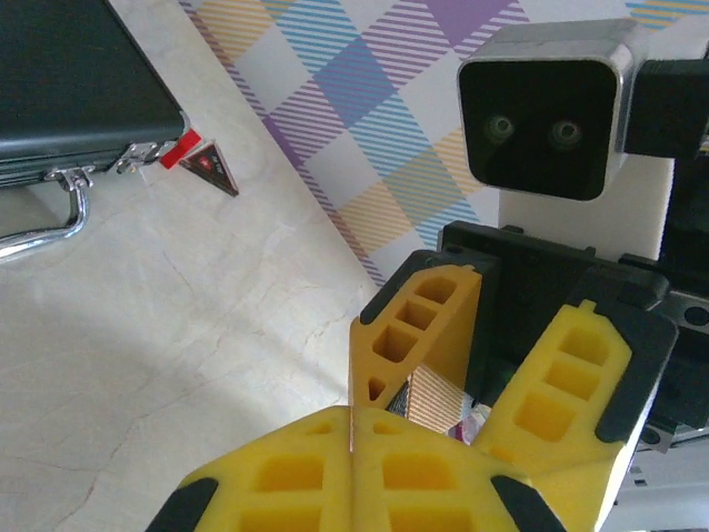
closer to camera: the surface at (378, 458) or the surface at (119, 48)?
Options: the surface at (378, 458) | the surface at (119, 48)
the surface at (378, 458)
Ranking the surface at (522, 186) and the surface at (657, 41) by distance from the camera, which comes out farther?
Options: the surface at (522, 186) | the surface at (657, 41)
the surface at (657, 41)
Give me the depth of the surface at (101, 49).
Options: 19.5 cm | 12.2 cm | 31.0 cm
31.0 cm
The surface at (425, 258) — depth?
Options: 8.0 cm | 4.5 cm | 14.4 cm
14.4 cm
Guess how far the surface at (578, 34) is from the lens.
Options: 22.0 cm | 11.1 cm | 5.6 cm
11.1 cm
Please determine how far apart the surface at (657, 41) and the surface at (578, 34) are.
Options: 52.9 cm | 25.9 cm | 108.3 cm | 12.6 cm
52.9 cm
how far the surface at (522, 186) from the surface at (119, 48)
Options: 48.2 cm | 22.7 cm | 33.1 cm
33.1 cm
